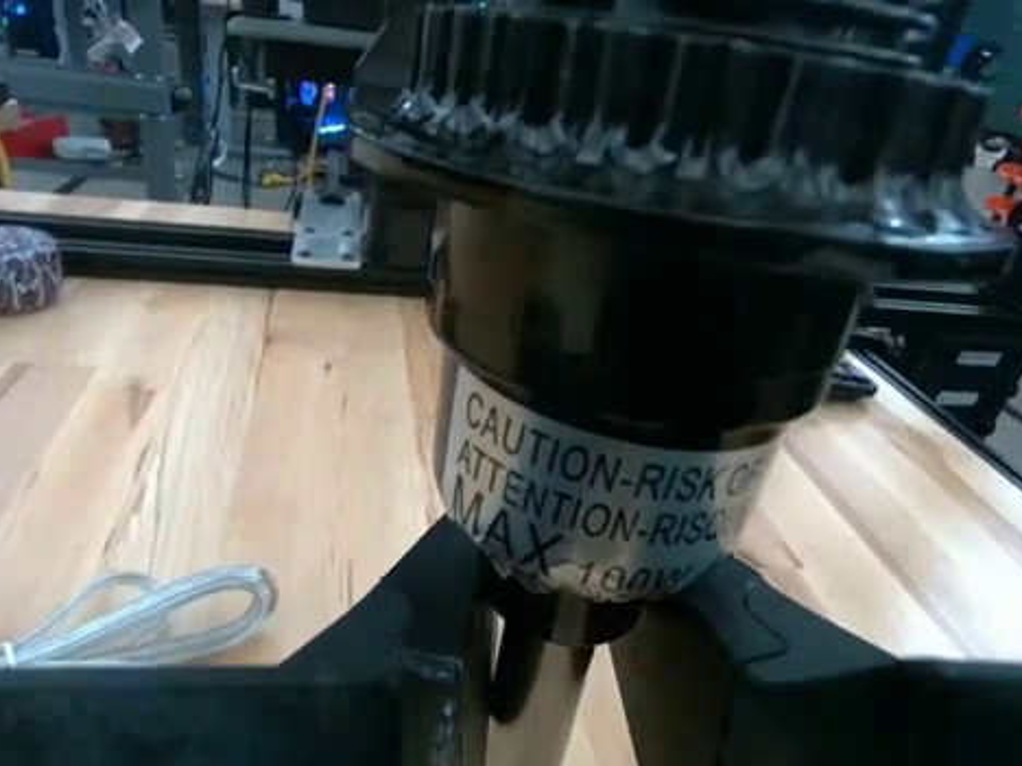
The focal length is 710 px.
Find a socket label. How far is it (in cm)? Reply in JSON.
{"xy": [603, 516], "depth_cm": 6.5}
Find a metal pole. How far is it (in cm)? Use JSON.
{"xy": [540, 668], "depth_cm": 8.0}
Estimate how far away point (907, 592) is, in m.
0.284
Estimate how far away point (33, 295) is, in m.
0.358
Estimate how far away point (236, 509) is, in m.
0.270
